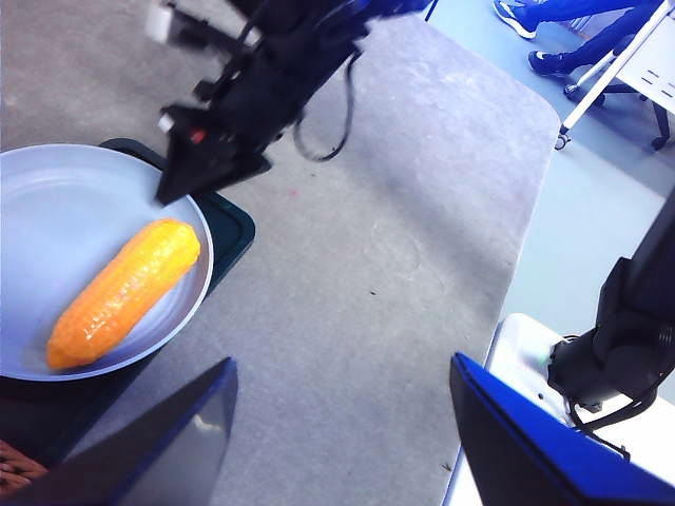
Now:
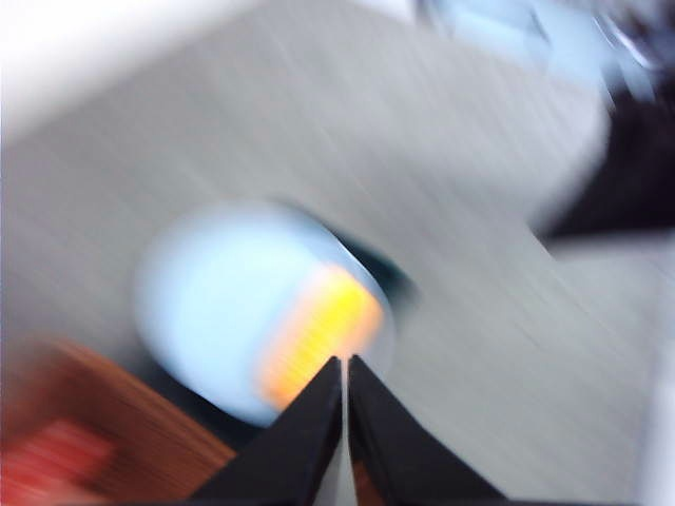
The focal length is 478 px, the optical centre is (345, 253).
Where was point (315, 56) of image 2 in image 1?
out of view
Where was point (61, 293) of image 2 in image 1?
out of view
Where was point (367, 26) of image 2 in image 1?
out of view
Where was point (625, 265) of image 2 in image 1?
[477, 232]
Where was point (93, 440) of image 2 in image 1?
out of view
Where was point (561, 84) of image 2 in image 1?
[441, 42]
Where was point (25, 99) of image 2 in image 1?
out of view
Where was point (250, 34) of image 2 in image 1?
out of view
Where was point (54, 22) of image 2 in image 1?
out of view
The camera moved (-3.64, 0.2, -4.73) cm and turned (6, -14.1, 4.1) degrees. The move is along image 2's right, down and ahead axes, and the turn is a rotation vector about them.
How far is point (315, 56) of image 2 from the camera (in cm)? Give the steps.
Same point in image 1: out of view, so can't triangulate
Depth by eye ≈ 77.9 cm
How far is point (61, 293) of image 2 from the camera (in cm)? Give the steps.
Same point in image 1: out of view, so can't triangulate
Depth by eye ≈ 46.3 cm
